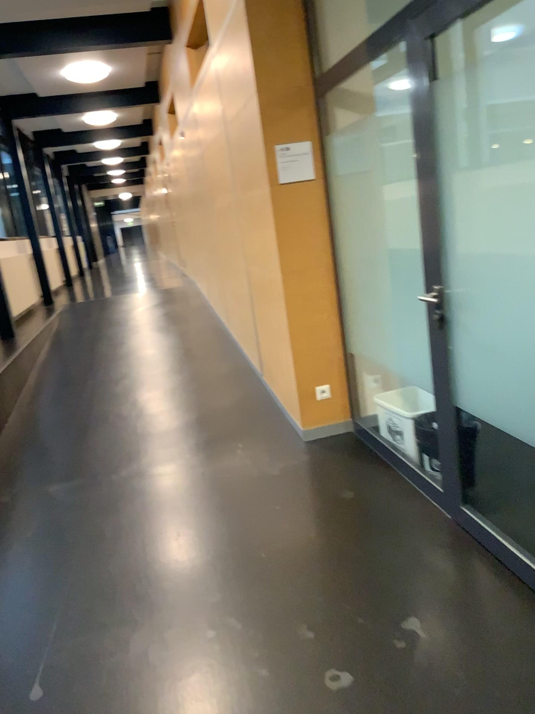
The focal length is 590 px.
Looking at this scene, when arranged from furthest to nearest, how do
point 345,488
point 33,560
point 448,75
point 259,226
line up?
point 259,226
point 448,75
point 345,488
point 33,560

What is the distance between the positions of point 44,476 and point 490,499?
8.49 feet

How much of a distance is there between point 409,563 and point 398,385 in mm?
1006

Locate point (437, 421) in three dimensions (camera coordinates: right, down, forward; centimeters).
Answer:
(73, 31, 254)

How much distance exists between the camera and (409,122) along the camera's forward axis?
91.3 inches

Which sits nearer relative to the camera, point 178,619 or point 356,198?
point 178,619

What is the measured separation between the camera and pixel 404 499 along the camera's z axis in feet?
9.28

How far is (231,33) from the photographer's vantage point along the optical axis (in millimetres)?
3502

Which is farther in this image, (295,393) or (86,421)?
(86,421)

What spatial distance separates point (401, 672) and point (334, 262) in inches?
91.2

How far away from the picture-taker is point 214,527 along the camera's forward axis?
2.80 metres

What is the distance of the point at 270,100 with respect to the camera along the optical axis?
329 cm

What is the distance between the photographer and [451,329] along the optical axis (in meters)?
2.33

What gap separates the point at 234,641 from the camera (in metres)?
2.03

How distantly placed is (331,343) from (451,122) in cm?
173

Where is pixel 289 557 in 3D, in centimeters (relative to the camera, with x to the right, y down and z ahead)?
(10, 87, 247)

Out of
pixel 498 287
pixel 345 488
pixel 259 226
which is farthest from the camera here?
pixel 259 226

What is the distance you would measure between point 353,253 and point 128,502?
1933mm

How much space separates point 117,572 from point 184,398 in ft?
7.33

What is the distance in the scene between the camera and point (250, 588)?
2.30 meters

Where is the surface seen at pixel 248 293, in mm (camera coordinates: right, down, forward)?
(-142, -438, 4613)

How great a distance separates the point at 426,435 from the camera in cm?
282

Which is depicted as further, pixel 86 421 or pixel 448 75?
pixel 86 421
